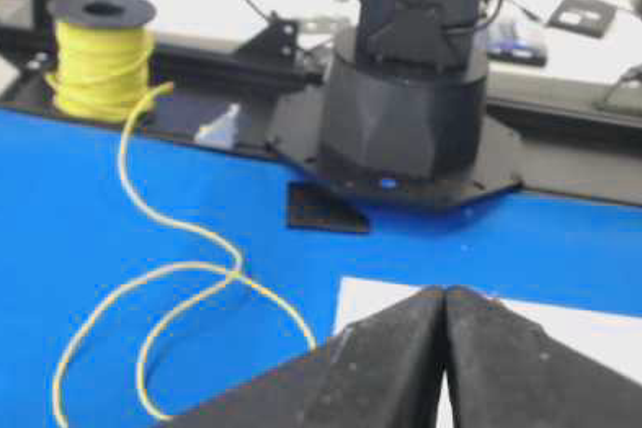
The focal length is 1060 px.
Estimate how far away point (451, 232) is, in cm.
71.7
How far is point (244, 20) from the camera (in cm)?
106.8
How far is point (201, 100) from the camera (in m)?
0.854
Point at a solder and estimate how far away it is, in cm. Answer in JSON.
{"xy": [188, 265], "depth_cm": 62.5}
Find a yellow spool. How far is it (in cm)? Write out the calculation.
Position in the image: (103, 53)
Endpoints: (56, 54), (149, 58)
Span in pixels = sqrt((149 - 56)^2 + (58 - 54)^2) = 93 px
Physical span: about 6.4 cm
Distance from the camera = focal length * physical span / span in pixels = 1060 * 6.4 / 93 = 72.9 cm
